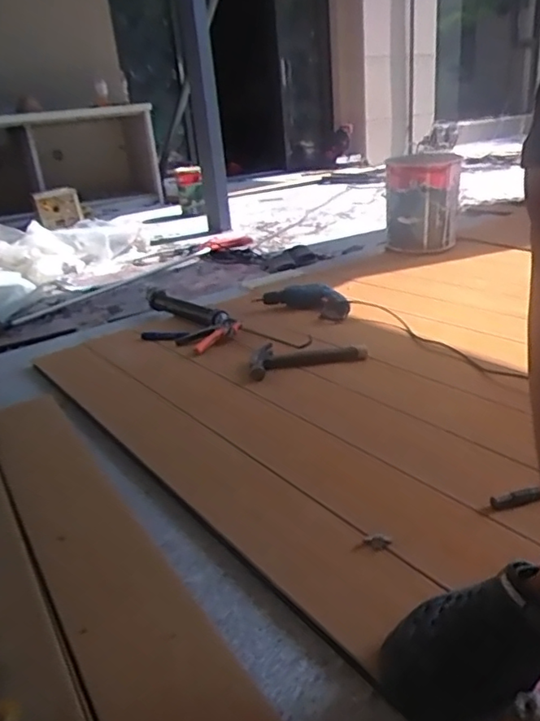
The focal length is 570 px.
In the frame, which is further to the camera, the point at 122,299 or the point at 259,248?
the point at 259,248

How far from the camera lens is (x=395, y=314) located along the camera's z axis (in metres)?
1.530

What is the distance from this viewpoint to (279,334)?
141.4cm

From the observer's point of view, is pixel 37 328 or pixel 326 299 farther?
pixel 37 328

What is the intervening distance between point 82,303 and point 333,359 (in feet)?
3.621

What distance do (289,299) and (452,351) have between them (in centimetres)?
53.3

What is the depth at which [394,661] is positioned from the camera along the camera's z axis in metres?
0.570

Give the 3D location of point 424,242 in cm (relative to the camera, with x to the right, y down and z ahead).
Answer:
(55.5, -42.3, 203.7)

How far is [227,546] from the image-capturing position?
83.5cm

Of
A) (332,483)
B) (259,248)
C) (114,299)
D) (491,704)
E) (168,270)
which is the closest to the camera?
(491,704)

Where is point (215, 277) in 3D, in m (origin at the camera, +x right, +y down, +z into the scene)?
(-0.215, -0.331, 2.243)

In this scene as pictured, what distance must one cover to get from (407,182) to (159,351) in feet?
3.633

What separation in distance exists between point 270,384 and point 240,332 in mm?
248

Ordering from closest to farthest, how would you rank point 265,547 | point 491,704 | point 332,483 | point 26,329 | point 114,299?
point 491,704 < point 265,547 < point 332,483 < point 26,329 < point 114,299

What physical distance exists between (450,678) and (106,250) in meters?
2.421

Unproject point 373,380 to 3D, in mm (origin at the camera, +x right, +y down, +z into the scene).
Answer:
(221, 42, 1206)

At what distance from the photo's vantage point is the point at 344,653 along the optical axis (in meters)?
0.652

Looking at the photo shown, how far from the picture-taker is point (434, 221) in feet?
6.663

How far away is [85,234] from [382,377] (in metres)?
1.916

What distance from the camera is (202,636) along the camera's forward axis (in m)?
0.669

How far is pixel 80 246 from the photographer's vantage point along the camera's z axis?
2617mm

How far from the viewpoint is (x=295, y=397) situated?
1.177 m

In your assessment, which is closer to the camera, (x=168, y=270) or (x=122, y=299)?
(x=122, y=299)
